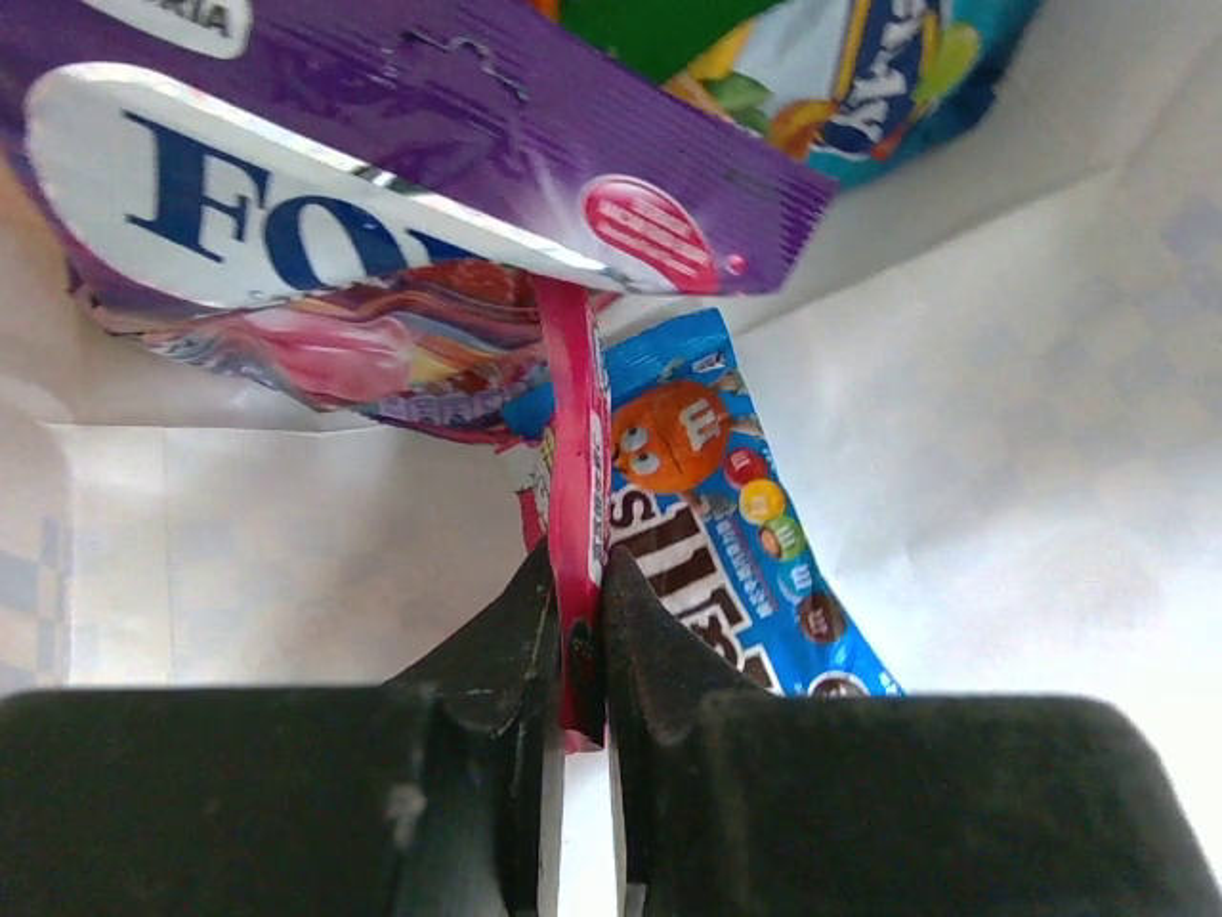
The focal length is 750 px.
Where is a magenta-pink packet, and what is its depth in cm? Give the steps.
Location: (573, 449)
Edge pixels: (548, 514), (608, 511)
Size in pixels = √((608 - 548)² + (514 - 511)²) = 60 px
Actual size ≈ 1.0 cm
Distance from the camera = focal length · actual size / size in pixels = 750 · 1.0 / 60 = 12.5 cm
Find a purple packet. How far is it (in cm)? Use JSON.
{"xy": [401, 144], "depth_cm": 10.5}
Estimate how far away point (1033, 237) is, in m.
0.182
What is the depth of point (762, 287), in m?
0.133
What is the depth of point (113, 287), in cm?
11.9
